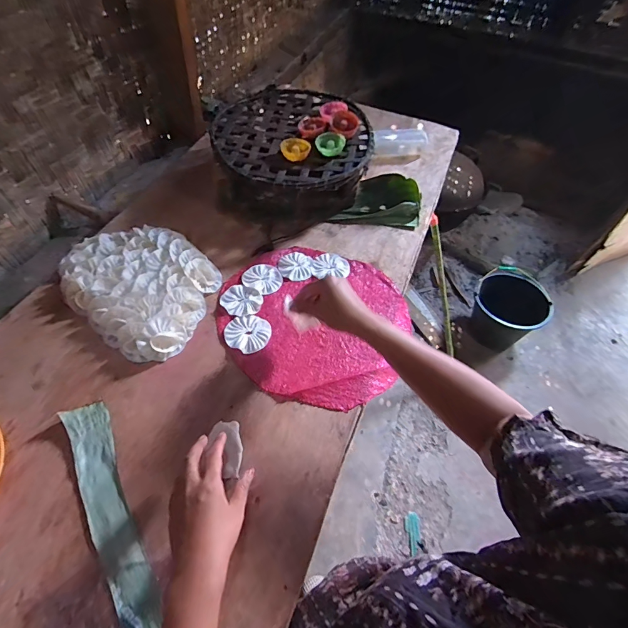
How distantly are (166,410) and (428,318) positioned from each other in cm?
150.7

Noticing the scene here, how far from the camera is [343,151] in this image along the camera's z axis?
78.0cm

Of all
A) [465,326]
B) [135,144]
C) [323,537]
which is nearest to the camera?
[135,144]

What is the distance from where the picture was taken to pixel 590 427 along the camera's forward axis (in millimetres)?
1579

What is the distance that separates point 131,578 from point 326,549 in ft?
3.215

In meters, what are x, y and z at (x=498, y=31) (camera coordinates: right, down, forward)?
(0.880, -1.349, 1.734)

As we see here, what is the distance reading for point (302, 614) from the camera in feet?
1.457

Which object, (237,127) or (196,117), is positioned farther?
(196,117)

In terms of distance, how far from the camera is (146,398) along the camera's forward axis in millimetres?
583

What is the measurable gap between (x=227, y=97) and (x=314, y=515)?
4.355ft

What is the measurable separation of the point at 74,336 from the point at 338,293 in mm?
475

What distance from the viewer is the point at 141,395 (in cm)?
58.6

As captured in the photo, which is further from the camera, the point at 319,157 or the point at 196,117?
the point at 196,117

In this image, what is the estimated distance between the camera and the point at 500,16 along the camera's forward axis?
1739 mm

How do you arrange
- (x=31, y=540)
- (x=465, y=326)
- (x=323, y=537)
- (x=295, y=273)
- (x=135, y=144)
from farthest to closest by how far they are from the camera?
(x=465, y=326)
(x=323, y=537)
(x=135, y=144)
(x=295, y=273)
(x=31, y=540)

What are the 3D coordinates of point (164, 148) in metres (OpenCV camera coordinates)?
(-0.456, -0.506, 1.110)

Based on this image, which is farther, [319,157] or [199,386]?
[319,157]

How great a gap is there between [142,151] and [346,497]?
53.10 inches

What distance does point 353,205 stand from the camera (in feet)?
2.831

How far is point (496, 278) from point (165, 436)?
1.576 meters

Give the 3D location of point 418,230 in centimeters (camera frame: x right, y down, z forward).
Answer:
(24.0, -19.1, 83.2)

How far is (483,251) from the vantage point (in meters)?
2.102

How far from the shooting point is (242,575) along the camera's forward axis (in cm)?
45.8
